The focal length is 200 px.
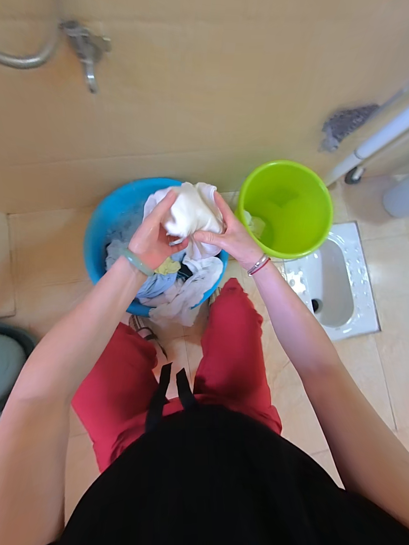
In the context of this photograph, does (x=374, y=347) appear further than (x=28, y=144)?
Yes

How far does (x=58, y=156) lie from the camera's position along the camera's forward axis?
0.594 meters

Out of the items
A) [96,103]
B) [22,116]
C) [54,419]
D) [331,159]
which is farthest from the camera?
[331,159]

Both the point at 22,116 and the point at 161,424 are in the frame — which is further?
the point at 22,116

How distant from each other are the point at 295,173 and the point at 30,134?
78.4 cm

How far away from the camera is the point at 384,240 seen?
1013 millimetres

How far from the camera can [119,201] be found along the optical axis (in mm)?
708

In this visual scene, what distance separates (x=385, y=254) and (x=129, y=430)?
1.329 metres

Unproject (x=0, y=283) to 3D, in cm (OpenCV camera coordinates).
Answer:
(-74.6, 4.1, 71.4)

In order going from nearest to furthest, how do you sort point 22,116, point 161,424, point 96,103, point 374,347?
1. point 161,424
2. point 22,116
3. point 96,103
4. point 374,347

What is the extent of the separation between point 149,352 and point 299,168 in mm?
748

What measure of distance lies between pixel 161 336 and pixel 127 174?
2.205 ft

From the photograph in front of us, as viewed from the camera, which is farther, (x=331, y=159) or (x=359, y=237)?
(x=359, y=237)

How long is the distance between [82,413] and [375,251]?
1394 millimetres

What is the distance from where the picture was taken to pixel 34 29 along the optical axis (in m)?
0.308

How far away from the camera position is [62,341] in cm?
26.1

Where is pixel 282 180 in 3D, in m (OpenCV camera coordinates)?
(0.289, -0.339, 0.720)

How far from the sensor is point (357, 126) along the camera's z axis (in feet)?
1.802

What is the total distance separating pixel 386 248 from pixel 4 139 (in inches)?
60.80

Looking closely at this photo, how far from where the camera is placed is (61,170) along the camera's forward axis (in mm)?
629

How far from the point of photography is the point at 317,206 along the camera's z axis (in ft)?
2.170

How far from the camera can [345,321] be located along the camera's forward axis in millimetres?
956

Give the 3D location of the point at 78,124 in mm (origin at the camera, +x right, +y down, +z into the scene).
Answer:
(-375, -440, 580)
